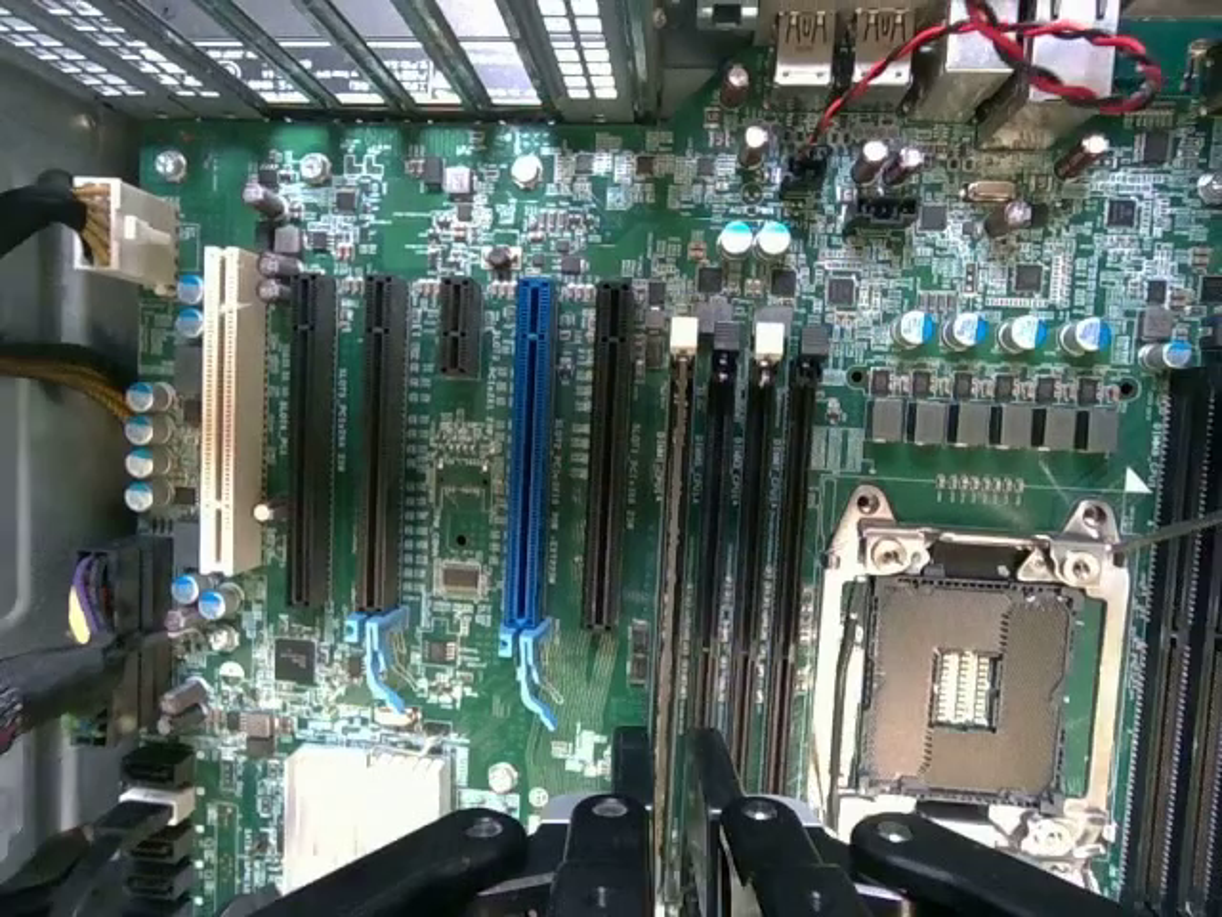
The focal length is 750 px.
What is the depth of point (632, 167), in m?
0.197
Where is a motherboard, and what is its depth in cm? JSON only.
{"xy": [443, 411], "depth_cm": 20.6}
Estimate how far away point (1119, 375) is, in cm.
18.8
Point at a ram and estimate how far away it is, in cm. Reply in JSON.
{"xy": [673, 575], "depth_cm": 19.9}
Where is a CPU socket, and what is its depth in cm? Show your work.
Position in the image: (963, 669)
Edges: (813, 673), (1122, 694)
Apparent size = √((1122 - 813)² + (694 - 673)²) = 310 px
Real size ≈ 7.9 cm
Depth = focal length · real size / apparent size = 750 · 7.9 / 310 = 19.1 cm
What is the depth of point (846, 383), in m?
0.195
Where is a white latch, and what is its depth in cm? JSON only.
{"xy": [684, 337], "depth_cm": 18.0}
